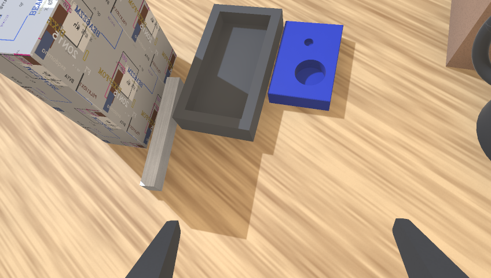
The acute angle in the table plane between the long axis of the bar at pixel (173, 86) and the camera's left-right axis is 83°.
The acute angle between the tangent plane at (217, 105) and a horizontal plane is 0°.
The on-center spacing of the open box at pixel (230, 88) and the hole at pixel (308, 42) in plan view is 71 mm.
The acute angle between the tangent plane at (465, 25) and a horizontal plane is 90°.
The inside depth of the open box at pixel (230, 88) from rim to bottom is 15 mm.
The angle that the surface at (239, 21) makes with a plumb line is 1°.
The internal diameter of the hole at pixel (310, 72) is 26 mm.
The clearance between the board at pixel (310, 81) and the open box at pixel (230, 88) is 4 mm.
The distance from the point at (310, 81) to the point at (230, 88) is 70 mm.
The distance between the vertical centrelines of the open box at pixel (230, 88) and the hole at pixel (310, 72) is 69 mm.
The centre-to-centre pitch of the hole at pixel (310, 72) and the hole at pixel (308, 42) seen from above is 31 mm.
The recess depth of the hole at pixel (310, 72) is 12 mm.
